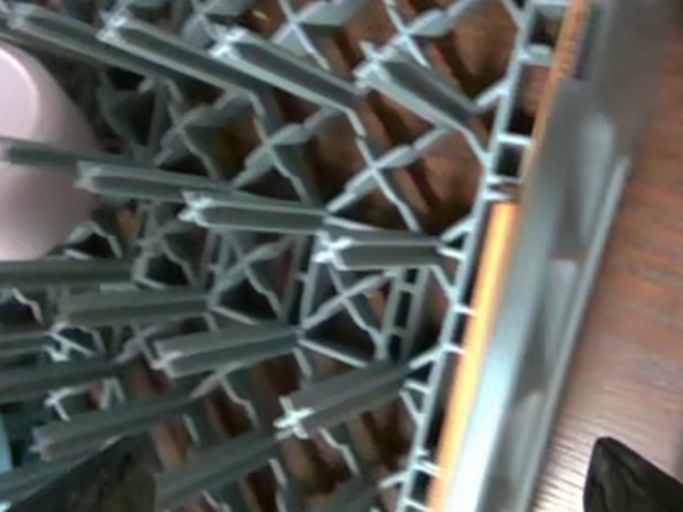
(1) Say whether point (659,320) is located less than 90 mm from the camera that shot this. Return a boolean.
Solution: false
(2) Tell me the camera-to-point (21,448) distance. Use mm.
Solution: 322 mm
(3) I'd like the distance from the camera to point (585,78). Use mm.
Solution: 135 mm
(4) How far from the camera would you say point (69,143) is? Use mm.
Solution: 284 mm
